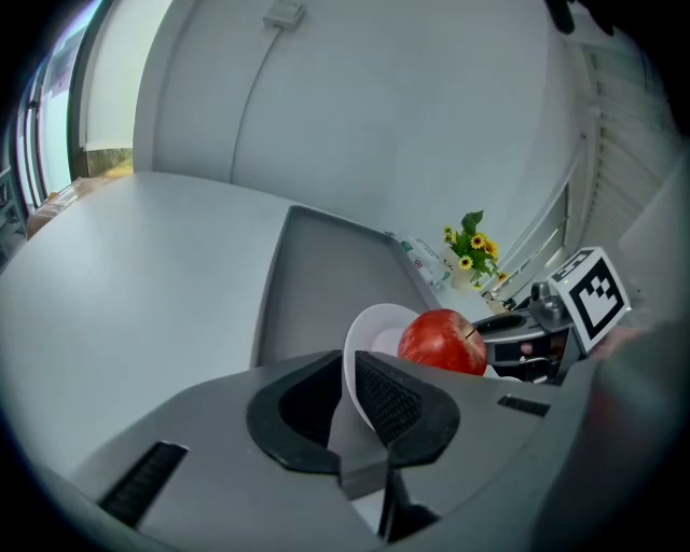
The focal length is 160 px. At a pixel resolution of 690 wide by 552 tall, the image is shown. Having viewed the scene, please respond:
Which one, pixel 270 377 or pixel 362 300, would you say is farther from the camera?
pixel 362 300

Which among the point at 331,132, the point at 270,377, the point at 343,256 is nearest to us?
the point at 270,377

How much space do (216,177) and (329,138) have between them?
0.356 metres

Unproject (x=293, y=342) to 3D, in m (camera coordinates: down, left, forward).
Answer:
(0.058, 0.046, 0.127)

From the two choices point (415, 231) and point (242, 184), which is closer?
point (242, 184)

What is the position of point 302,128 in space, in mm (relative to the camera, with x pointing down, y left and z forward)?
(-397, 125, 349)

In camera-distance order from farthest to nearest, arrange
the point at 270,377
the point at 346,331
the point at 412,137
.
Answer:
the point at 412,137, the point at 346,331, the point at 270,377

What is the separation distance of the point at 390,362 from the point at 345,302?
106 mm

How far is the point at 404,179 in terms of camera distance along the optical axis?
0.516 metres

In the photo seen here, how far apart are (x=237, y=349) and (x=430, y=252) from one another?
393 millimetres

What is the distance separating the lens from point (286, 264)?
0.189 metres

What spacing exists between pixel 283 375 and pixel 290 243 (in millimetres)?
188

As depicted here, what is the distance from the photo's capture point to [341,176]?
0.470 metres

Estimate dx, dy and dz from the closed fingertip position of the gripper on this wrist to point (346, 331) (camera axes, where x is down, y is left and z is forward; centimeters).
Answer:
(0.6, 1.0, 5.0)

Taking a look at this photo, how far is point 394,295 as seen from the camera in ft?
0.799

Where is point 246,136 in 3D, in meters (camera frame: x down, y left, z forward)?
(-0.375, 0.277, 0.320)

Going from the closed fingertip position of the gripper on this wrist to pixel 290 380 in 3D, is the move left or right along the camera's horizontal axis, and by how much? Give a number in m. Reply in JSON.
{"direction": "left", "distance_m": 0.035}

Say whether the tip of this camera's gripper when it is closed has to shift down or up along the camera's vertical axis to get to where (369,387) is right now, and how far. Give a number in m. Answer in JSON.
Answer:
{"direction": "down", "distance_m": 0.022}

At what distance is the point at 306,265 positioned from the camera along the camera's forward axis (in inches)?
8.08

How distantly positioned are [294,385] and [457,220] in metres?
0.918

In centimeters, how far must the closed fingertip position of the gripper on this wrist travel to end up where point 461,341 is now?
9.0

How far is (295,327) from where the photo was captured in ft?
0.454

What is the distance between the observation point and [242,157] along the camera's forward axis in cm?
35.7

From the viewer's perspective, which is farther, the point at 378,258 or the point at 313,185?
the point at 313,185

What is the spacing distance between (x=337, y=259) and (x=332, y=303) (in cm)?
8.8

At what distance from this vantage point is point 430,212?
64.3cm

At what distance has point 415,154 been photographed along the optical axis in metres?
0.457
